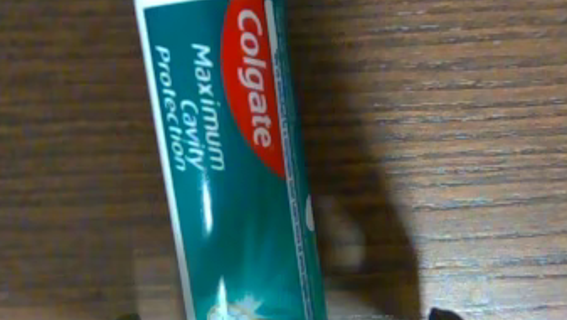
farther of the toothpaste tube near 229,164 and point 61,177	Point 61,177
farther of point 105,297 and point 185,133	Point 105,297
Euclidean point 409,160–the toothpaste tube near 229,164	39 mm
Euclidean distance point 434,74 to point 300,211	37 mm
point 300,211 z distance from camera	80 mm
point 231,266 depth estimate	79 mm
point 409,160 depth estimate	99 mm
